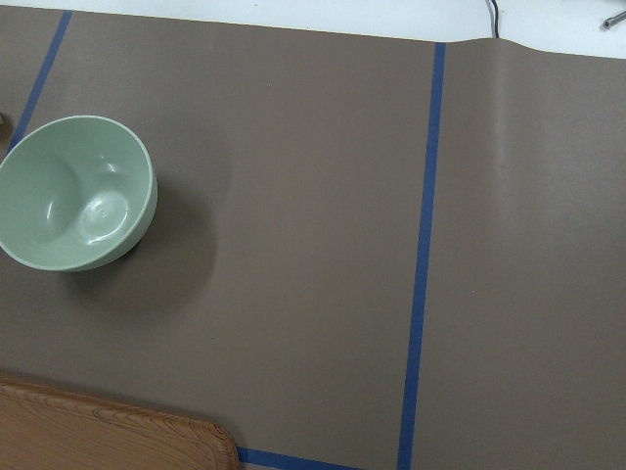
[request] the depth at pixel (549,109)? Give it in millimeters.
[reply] Around 421 mm.
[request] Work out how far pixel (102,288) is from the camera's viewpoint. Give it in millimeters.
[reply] Around 390 mm.
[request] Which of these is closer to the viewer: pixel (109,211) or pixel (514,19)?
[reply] Pixel (109,211).
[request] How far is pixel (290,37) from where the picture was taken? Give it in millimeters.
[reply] Around 465 mm.
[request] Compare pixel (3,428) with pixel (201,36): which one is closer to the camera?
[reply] Pixel (3,428).
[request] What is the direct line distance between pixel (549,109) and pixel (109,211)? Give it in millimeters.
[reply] Around 412 mm.
